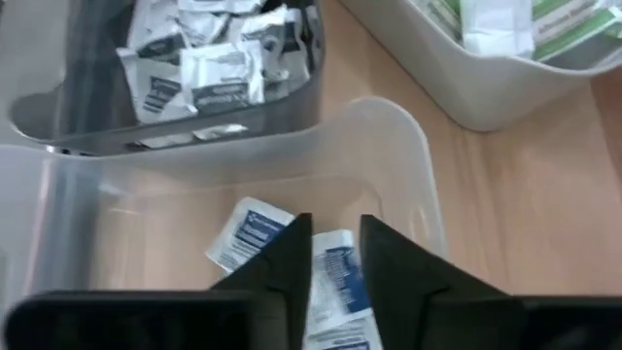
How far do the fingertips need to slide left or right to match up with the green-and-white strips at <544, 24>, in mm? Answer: right by 110
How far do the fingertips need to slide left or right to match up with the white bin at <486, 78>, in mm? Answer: right by 71
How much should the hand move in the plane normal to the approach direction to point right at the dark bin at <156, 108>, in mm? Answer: left by 109, then up by 29
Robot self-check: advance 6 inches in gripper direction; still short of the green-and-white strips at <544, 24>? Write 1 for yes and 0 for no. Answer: 0
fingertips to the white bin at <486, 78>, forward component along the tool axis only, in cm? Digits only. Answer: 5.7
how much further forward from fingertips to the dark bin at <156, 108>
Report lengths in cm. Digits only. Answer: 10.2
